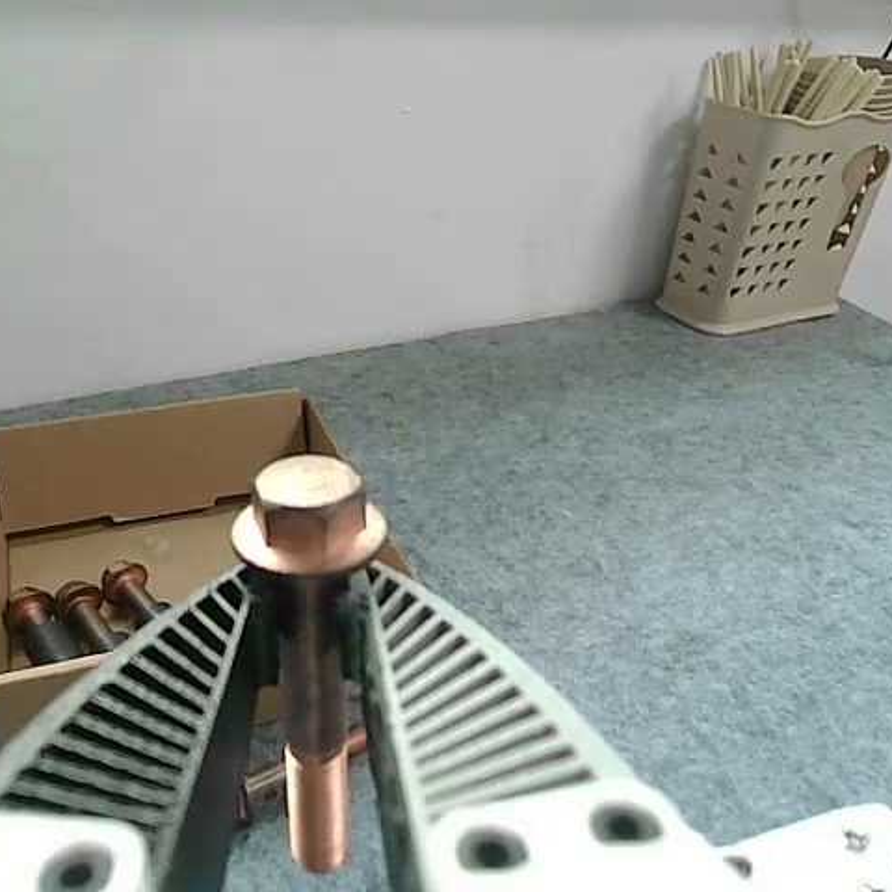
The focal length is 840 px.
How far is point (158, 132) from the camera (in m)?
0.46
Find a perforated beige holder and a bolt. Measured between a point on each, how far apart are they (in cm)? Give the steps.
Perforated beige holder: pixel (773, 196), depth ≈ 58.5 cm
Bolt: pixel (313, 671), depth ≈ 12.4 cm
Offset in the image plane ≈ 37.1 cm
Depth offset = 58.5 − 12.4 = 46.1 cm
Straight-line distance = √(offset in the image plane² + depth offset²) = √(37.1² + 46.1²) = 59.2 cm
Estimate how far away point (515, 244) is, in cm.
60.7
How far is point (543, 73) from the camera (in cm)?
54.6
